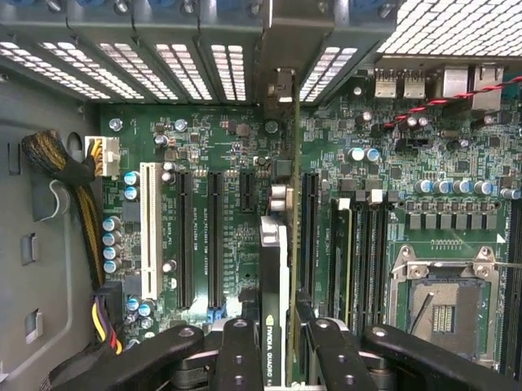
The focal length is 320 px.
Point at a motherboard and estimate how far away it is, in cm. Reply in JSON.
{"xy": [404, 211], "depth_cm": 21.5}
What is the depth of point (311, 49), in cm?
11.7
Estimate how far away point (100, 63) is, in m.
0.13
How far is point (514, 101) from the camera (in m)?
0.21
